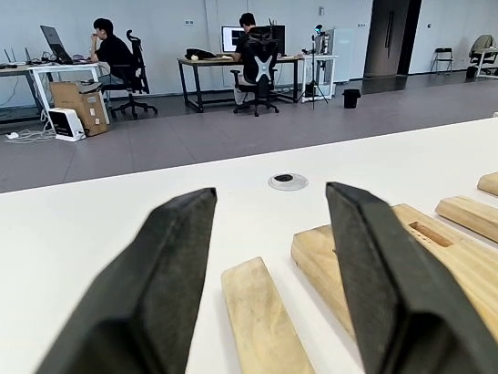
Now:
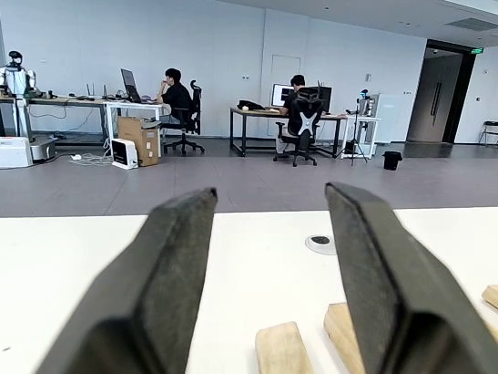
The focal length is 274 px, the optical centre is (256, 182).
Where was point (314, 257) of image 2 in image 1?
[278, 195]
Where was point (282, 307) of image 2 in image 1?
[247, 246]
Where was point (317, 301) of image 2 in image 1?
[283, 234]
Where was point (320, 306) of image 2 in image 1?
[285, 239]
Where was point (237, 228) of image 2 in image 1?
[194, 177]
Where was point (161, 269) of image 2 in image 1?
on the gripper
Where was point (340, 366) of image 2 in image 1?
[309, 291]
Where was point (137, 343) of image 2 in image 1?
on the gripper
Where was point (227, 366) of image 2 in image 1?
hidden
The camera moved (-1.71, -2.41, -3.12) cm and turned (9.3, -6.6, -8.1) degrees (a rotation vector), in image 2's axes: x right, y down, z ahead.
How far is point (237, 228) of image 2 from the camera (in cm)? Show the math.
In image 1: (194, 177)
Lens distortion: small
Without the rotation = (194, 177) rotated by (-9.3, 6.6, 8.1) degrees = (224, 215)
Shift in x = 224 − 237 = -13 px
Pixels from centre = 224 − 256 = -32 px
Depth = (focal length × move right − pixels from centre × move ahead) / shift = (274 × (-1.71) − (-32) × (-3.12)) / (-13) = (-468.54 − 99.84) / (-13) = -568.38 / (-13) = 43.7 cm
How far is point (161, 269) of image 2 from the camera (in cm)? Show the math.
In image 1: it moves with the camera, so can't triangulate
Depth ≈ 6.1 cm
